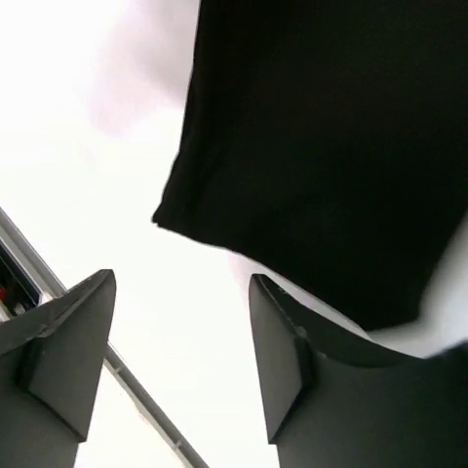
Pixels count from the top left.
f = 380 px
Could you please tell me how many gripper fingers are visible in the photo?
Two gripper fingers

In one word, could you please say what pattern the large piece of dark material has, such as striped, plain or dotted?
Plain

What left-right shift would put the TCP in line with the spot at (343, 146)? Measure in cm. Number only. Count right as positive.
7.3

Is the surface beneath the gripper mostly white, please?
Yes, it is

